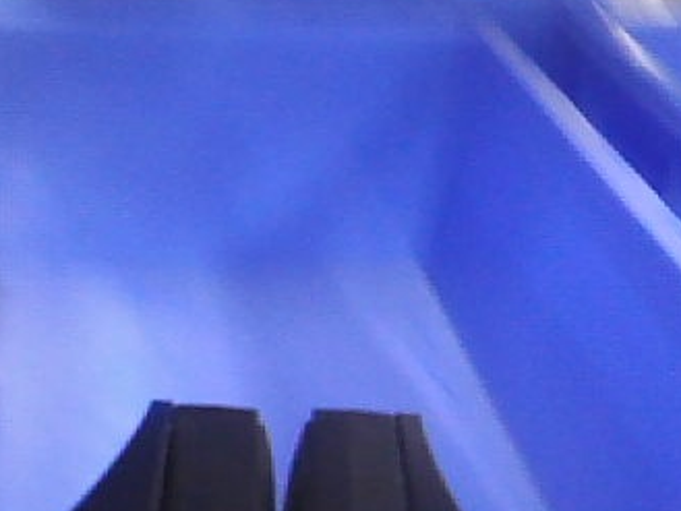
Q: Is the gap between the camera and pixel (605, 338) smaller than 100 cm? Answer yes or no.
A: Yes.
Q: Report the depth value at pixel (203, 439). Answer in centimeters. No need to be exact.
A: 11 cm.
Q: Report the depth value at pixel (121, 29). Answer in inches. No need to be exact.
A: 21 in.
